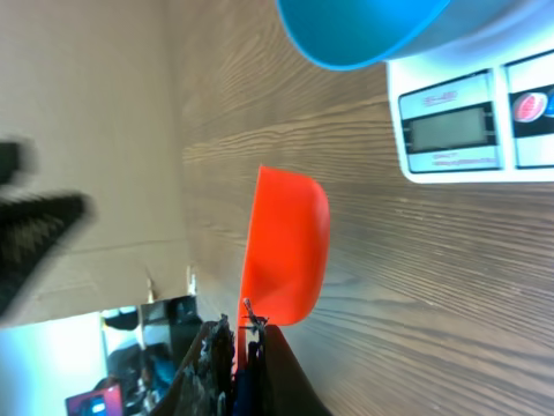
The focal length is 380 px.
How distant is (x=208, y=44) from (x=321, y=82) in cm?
34.4

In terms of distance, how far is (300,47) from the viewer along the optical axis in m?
0.21

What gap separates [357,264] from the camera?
35.8 centimetres

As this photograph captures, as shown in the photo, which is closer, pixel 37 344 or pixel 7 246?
pixel 7 246

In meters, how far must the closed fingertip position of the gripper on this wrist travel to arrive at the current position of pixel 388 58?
0.14

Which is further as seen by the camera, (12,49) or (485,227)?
(12,49)

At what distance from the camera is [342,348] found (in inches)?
15.65

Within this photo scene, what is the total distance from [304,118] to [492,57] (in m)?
0.22

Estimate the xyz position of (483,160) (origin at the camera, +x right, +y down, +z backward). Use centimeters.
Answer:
(11.8, -2.8, -22.3)

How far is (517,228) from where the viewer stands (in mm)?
226

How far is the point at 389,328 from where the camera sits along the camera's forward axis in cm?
33.0

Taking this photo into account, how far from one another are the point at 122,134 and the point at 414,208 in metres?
0.72

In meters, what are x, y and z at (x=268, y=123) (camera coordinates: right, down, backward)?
(-0.012, -0.108, -0.476)

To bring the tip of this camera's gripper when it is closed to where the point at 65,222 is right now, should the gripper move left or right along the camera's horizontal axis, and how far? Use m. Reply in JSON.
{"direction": "left", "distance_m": 0.099}

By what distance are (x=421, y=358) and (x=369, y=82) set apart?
0.742 feet

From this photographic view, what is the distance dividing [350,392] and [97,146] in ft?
2.31

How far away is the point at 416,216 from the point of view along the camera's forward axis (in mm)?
289

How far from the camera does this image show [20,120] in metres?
0.72

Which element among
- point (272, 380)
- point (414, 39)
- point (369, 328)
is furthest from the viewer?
point (369, 328)

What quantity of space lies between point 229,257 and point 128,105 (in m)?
0.44

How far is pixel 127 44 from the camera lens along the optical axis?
0.81 meters

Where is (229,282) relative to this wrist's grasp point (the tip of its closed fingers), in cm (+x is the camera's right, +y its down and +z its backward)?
(-8.2, 10.1, -58.6)

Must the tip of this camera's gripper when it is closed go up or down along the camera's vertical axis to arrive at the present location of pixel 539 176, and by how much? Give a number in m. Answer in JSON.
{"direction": "up", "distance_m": 0.051}

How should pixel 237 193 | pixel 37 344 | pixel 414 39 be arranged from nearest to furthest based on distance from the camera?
pixel 414 39 < pixel 237 193 < pixel 37 344

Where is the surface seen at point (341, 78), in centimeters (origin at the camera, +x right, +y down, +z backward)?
(5.8, -11.8, -34.5)

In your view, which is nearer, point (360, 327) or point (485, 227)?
point (485, 227)

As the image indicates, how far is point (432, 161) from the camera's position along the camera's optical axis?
0.826 ft
